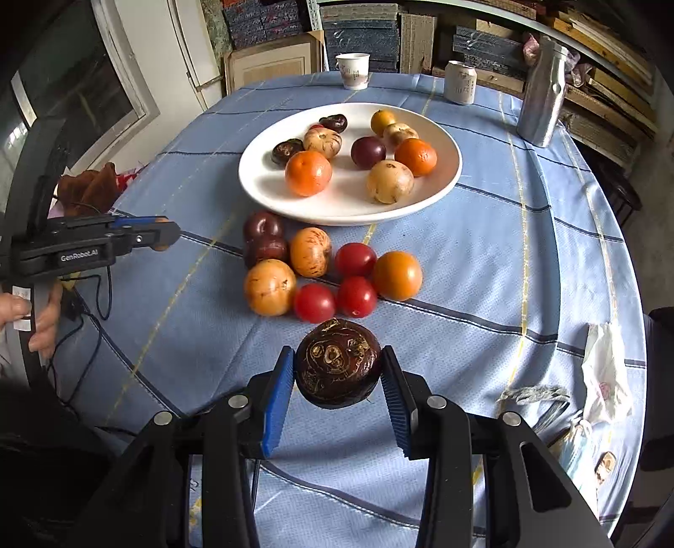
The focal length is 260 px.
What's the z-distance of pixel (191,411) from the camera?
In this image, the depth of pixel (191,411) is roughly 0.174m.

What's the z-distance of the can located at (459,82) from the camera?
The camera depth at the can located at (459,82) is 0.341m.

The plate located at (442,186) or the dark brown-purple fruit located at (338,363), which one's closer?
Of the dark brown-purple fruit located at (338,363) and the plate located at (442,186), the one in front from the camera's view is the dark brown-purple fruit.

